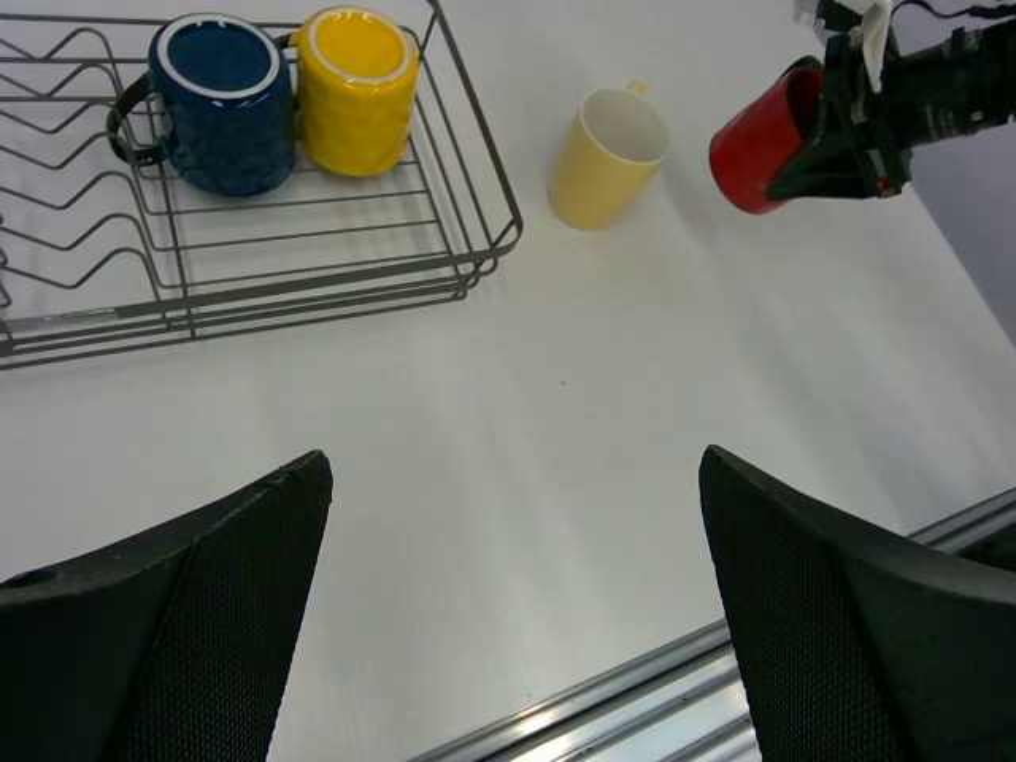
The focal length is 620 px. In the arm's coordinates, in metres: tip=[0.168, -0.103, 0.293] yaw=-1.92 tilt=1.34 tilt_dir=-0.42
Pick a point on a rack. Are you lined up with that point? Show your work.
Rack: at (326, 229)
Spot straight below the gripper: (381, 598)
Gap right in the picture ~ -0.068 m
Gap up in the picture ~ 0.270 m
Picture right, in the arm's axes = (cos(yaw), sin(yaw)) = (cos(-1.92), sin(-1.92)) = (-0.342, -0.940)
Picture up, in the arm's axes = (-sin(yaw), cos(yaw)) = (0.940, -0.342)
Move = gap right * picture right + gap up * picture up = -0.068 * (-0.342, -0.940) + 0.270 * (0.940, -0.342) = (0.277, -0.028) m
Target = tip + move = (0.168, -0.103) + (0.277, -0.028) = (0.445, -0.131) m
Distance to move = sqrt(0.277**2 + (-0.028)**2) = 0.278 m
Lined up (within 0.02 m)? 0.278 >= 0.02, so no
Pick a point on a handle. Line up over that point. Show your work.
Handle: at (138, 91)
Spot straight below the gripper: (381, 598)
Gap right in the picture ~ -0.188 m
Gap up in the picture ~ 0.288 m
Picture right, in the arm's axes = (cos(yaw), sin(yaw)) = (cos(-1.92), sin(-1.92)) = (-0.342, -0.940)
Picture up, in the arm's axes = (-sin(yaw), cos(yaw)) = (0.940, -0.342)
Move = gap right * picture right + gap up * picture up = -0.188 * (-0.342, -0.940) + 0.288 * (0.940, -0.342) = (0.335, 0.078) m
Target = tip + move = (0.168, -0.103) + (0.335, 0.078) = (0.503, -0.025) m
Distance to move = sqrt(0.335**2 + 0.078**2) = 0.344 m
Lined up to begin with (within 0.02 m)? 0.344 >= 0.02, so no
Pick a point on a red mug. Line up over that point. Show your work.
Red mug: at (756, 143)
Spot straight below the gripper: (381, 598)
Gap right in the picture ~ 0.236 m
Gap up in the picture ~ 0.319 m
Picture right, in the arm's axes = (cos(yaw), sin(yaw)) = (cos(-1.92), sin(-1.92)) = (-0.342, -0.940)
Picture up, in the arm's axes = (-sin(yaw), cos(yaw)) = (0.940, -0.342)
Move = gap right * picture right + gap up * picture up = 0.236 * (-0.342, -0.940) + 0.319 * (0.940, -0.342) = (0.219, -0.331) m
Target = tip + move = (0.168, -0.103) + (0.219, -0.331) = (0.387, -0.434) m
Distance to move = sqrt(0.219**2 + (-0.331)**2) = 0.397 m
Lined up to begin with (within 0.02 m)? 0.397 >= 0.02, so no
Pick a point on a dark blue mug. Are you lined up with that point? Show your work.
Dark blue mug: at (216, 70)
Spot straight below the gripper: (381, 598)
Gap right in the picture ~ -0.141 m
Gap up in the picture ~ 0.296 m
Picture right, in the arm's axes = (cos(yaw), sin(yaw)) = (cos(-1.92), sin(-1.92)) = (-0.342, -0.940)
Picture up, in the arm's axes = (-sin(yaw), cos(yaw)) = (0.940, -0.342)
Move = gap right * picture right + gap up * picture up = -0.141 * (-0.342, -0.940) + 0.296 * (0.940, -0.342) = (0.326, 0.031) m
Target = tip + move = (0.168, -0.103) + (0.326, 0.031) = (0.494, -0.072) m
Distance to move = sqrt(0.326**2 + 0.031**2) = 0.327 m
Lined up (within 0.02 m)? 0.327 >= 0.02, so no
